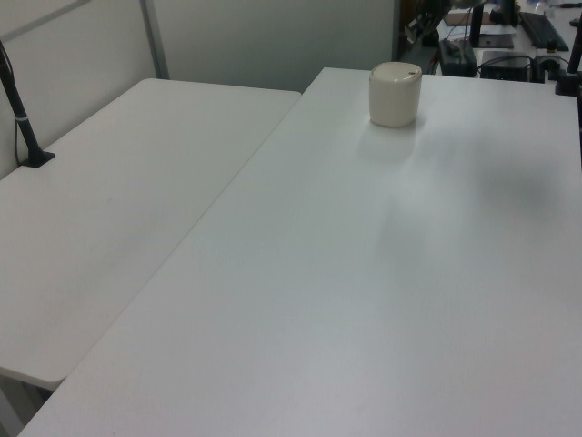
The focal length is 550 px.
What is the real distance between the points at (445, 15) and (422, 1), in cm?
6.1
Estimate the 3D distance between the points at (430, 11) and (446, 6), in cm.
3.4
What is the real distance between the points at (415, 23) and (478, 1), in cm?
23.3
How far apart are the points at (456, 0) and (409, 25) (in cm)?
20.8
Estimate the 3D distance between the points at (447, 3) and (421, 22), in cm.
7.2
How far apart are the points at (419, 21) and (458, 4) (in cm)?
19.5
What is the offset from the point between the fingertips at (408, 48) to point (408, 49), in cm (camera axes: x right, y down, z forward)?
-0.3, 0.7, -1.4
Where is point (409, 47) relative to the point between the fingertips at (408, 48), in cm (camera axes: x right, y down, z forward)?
-0.2, 0.4, -1.9
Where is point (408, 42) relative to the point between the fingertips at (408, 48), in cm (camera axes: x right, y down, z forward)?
-0.6, -0.7, -2.7
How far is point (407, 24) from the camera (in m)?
1.273
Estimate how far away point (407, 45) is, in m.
1.359
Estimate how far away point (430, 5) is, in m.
1.233
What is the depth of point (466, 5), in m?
1.072
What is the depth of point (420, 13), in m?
1.259
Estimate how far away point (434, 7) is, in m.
1.232
